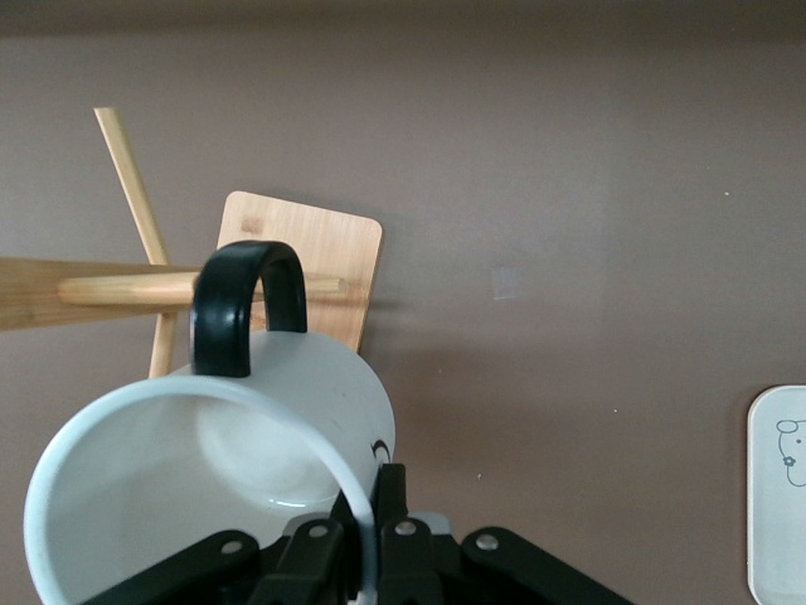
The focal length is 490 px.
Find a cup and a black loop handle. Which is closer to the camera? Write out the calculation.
Cup: at (247, 440), depth ≈ 19.5 cm
Black loop handle: at (228, 277), depth ≈ 12.4 cm
Comparison: 12.4 < 19.5
Closer: black loop handle
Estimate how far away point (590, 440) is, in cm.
46.6
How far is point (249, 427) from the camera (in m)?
0.194
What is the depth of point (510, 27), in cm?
45.3
